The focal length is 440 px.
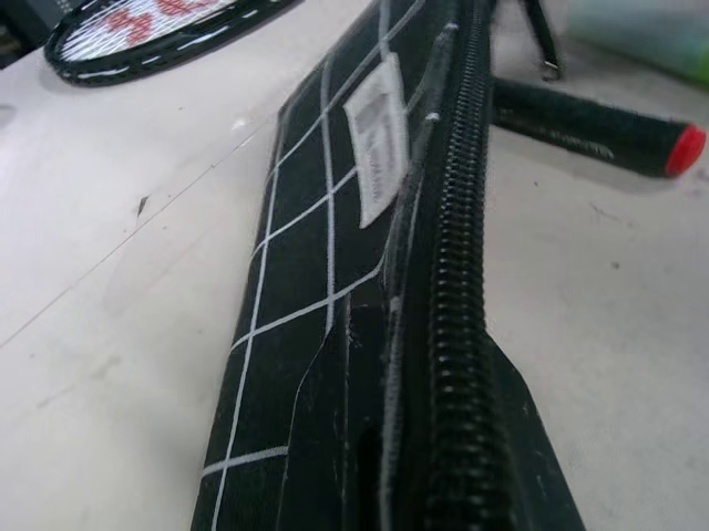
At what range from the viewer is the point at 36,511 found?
0.437 ft

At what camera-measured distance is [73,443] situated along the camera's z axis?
147mm

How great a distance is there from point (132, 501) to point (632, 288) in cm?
16.0

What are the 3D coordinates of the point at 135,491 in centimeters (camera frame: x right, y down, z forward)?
(-6.5, 6.7, 12.8)

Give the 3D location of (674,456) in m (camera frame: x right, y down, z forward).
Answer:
(0.073, 0.044, 0.099)

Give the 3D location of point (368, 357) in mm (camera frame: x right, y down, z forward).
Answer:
(2, 14, 68)

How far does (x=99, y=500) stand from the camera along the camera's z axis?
130mm

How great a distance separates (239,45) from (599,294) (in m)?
0.31

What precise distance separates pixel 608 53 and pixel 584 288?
13.7 cm

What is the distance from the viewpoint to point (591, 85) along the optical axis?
190 millimetres

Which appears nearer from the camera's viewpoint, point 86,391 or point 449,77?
point 449,77

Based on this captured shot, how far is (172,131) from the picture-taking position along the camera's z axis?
0.27 meters

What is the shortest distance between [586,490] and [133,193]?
0.24 metres

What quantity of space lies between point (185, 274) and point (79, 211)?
108 mm

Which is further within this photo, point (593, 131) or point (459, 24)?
point (593, 131)

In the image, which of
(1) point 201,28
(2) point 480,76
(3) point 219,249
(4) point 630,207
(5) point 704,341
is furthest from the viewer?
(1) point 201,28

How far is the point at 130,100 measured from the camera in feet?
1.06

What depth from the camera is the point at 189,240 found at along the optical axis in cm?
20.0

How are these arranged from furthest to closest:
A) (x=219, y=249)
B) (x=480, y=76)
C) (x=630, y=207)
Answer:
(x=219, y=249) > (x=630, y=207) > (x=480, y=76)

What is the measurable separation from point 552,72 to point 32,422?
262 millimetres

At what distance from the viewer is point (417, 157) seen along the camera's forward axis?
85 mm

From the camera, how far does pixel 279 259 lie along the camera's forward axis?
6.52 inches

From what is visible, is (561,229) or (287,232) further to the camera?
(287,232)
